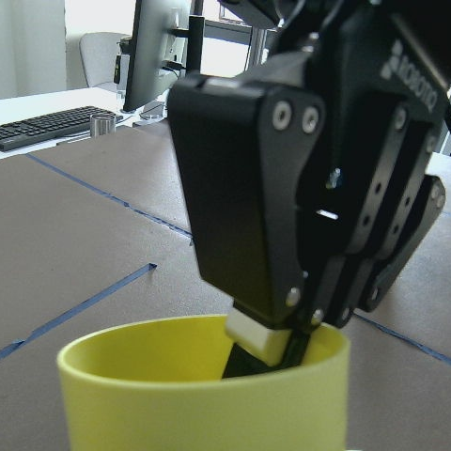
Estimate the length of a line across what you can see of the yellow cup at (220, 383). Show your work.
Actual size ≈ 7.7 cm
Edge pixels: (61, 383), (347, 383)
Size in the image = 347 - 61 = 286 px
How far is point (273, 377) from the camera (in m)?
0.10
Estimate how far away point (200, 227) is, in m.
0.12
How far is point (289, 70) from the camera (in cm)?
10.3
